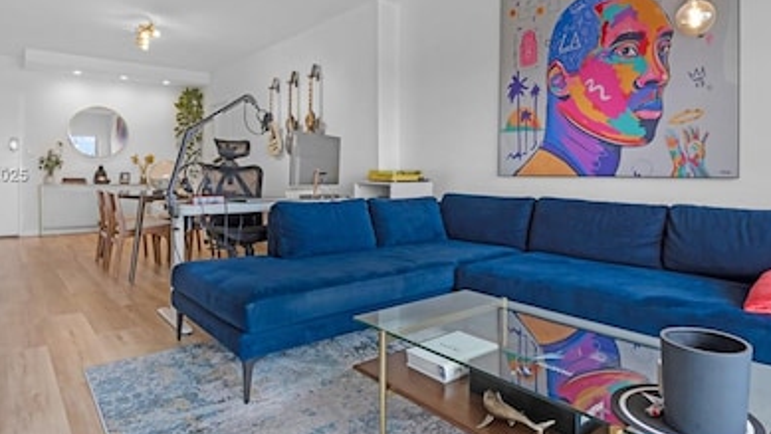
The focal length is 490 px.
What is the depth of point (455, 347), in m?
1.590
